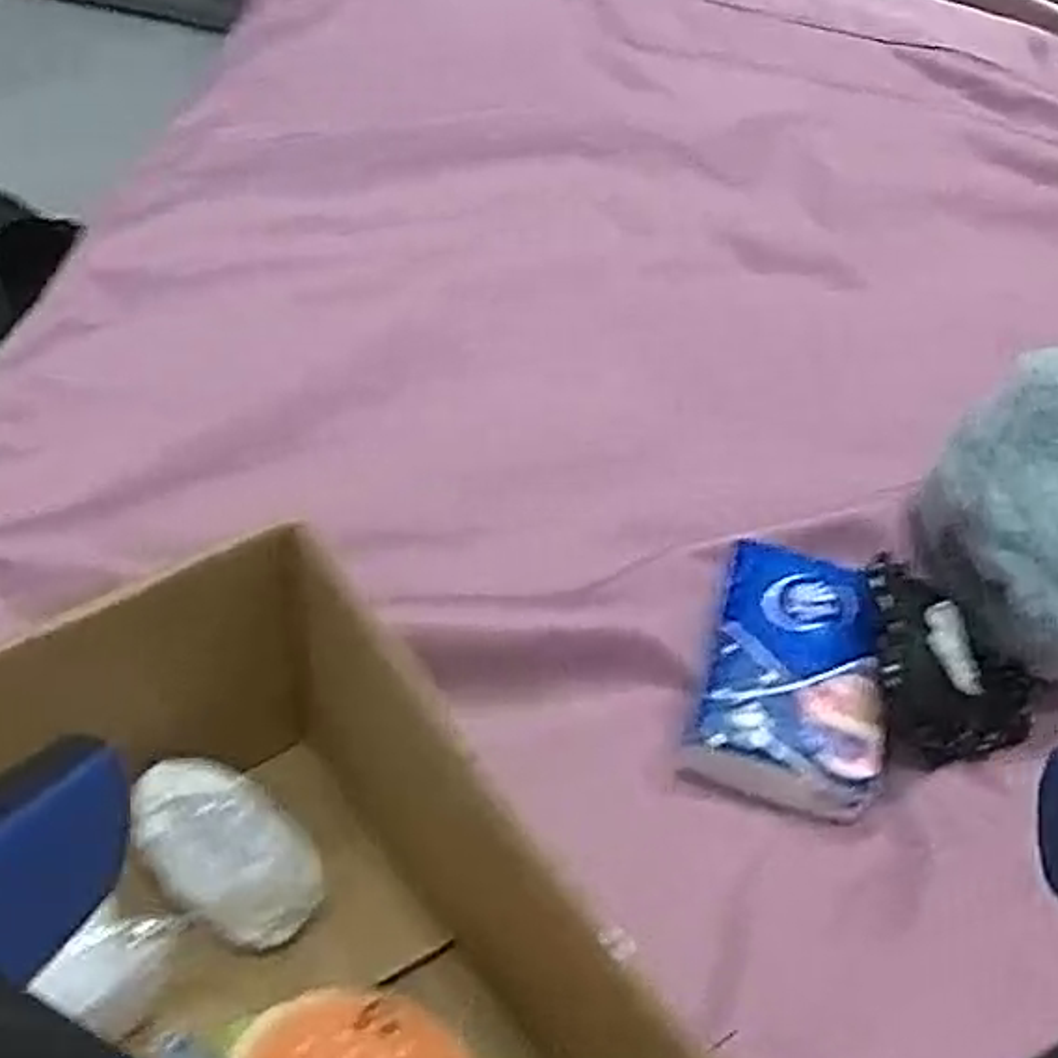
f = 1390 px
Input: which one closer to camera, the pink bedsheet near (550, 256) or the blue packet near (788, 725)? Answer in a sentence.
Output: Depth-wise, of the pink bedsheet near (550, 256) and the blue packet near (788, 725), the nearer is the blue packet.
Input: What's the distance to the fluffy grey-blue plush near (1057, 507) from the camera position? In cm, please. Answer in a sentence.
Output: The distance between the lens and the fluffy grey-blue plush near (1057, 507) is 35.9 cm.
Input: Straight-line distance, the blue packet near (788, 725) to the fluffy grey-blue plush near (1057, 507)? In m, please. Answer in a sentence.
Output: The 3D distance between the blue packet near (788, 725) and the fluffy grey-blue plush near (1057, 507) comes to 0.093 m.
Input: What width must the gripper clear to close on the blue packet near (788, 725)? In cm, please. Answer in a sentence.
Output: To grasp the blue packet near (788, 725), the gripper must open about 4.9 cm.
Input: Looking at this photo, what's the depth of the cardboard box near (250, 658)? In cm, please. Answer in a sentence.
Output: Relative to the camera, the cardboard box near (250, 658) sits at a depth of 32.7 cm.
